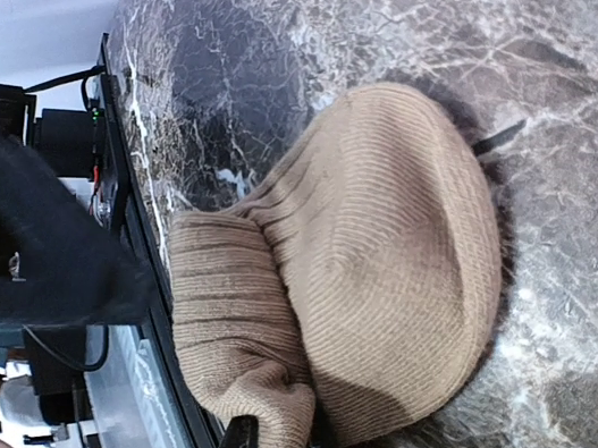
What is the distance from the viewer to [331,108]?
3.45 inches

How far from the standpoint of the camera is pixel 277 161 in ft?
0.372

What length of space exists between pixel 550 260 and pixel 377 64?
0.056 m

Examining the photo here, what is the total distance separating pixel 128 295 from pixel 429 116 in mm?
87

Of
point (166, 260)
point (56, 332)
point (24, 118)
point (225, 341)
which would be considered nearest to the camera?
point (225, 341)

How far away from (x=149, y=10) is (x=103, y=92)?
125 mm

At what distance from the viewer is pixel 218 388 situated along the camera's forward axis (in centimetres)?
8.3

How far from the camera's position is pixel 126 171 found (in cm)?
26.1

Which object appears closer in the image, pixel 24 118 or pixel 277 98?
pixel 277 98

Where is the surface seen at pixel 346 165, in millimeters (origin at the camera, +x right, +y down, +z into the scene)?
(9, -12, 76)

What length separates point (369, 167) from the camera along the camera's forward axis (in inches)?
2.78

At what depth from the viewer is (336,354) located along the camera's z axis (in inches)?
2.93

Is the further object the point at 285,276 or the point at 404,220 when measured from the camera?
the point at 285,276

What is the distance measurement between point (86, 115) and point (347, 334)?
0.321m

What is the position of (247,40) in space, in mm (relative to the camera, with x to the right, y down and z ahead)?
(-18, -66, 128)

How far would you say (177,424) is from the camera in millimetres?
190

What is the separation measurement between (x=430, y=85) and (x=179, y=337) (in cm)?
8.0

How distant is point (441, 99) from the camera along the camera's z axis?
0.070 meters

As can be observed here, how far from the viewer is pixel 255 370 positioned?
0.083 metres

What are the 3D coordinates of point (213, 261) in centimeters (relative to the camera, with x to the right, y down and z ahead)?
(-2.1, 0.9, 9.4)

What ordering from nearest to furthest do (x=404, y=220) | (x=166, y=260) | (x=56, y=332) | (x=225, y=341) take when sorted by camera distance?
(x=404, y=220), (x=225, y=341), (x=166, y=260), (x=56, y=332)

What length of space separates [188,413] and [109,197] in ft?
0.578

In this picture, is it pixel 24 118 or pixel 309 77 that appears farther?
pixel 24 118
